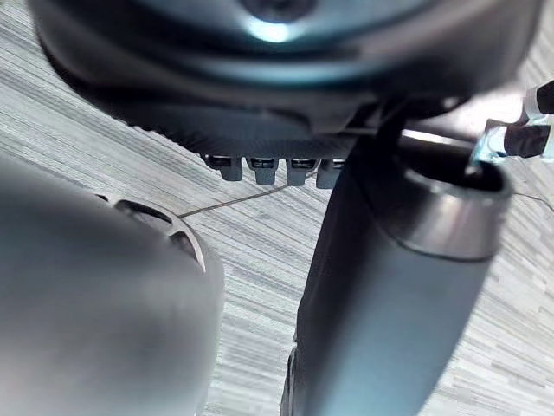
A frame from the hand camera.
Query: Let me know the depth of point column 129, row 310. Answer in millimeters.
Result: 133 mm
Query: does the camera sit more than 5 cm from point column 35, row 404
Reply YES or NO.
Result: YES
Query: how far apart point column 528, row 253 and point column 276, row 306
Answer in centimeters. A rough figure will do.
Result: 108 cm
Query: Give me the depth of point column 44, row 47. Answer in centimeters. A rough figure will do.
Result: 5 cm
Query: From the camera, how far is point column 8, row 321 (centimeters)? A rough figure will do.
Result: 10 cm
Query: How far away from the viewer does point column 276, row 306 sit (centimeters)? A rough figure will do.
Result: 65 cm
